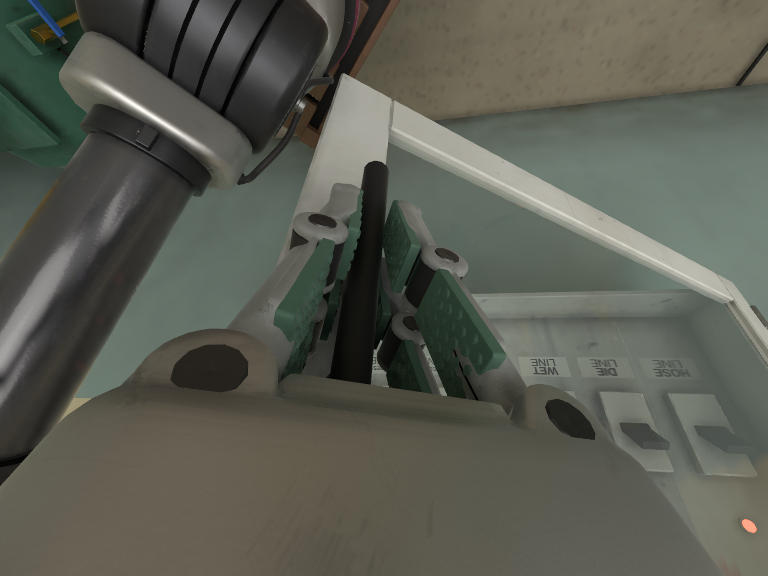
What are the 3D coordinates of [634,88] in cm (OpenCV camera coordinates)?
(97.5, -77.6, 112.6)

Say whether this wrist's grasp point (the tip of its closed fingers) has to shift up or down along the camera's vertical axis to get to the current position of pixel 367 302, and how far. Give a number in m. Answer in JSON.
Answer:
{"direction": "down", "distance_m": 0.018}

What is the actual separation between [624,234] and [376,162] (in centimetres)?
41.0

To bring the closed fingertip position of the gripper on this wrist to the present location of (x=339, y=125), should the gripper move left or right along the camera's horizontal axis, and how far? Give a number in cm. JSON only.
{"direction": "left", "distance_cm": 2.7}

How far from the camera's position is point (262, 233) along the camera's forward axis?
1016 millimetres

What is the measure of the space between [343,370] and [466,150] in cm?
30.0

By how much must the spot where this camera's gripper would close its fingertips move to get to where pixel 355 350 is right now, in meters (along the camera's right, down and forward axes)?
(0.000, 0.033, -0.034)

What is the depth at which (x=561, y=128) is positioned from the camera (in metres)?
1.109

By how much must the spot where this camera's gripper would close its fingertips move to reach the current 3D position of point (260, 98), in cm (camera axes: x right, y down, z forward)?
(-7.9, -12.2, 7.7)

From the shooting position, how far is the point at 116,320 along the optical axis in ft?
0.682

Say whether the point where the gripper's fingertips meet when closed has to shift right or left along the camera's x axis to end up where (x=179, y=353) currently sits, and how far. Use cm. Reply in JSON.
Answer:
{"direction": "left", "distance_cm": 1.7}

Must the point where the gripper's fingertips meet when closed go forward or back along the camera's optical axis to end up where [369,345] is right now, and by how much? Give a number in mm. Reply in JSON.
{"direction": "back", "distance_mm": 31}

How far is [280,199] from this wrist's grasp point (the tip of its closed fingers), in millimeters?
1107

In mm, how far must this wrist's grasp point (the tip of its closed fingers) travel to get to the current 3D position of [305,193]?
83

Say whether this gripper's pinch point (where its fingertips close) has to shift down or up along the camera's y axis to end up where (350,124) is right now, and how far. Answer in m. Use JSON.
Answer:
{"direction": "up", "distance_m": 0.124}

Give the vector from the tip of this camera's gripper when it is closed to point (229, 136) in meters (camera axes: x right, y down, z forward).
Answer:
(-0.105, -0.100, 0.085)

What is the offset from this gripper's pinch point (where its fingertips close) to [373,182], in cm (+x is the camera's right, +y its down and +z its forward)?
(0.4, -3.9, 1.3)

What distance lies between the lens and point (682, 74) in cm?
108.0

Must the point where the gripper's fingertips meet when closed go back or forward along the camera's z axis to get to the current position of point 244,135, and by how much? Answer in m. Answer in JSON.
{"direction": "forward", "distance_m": 0.096}
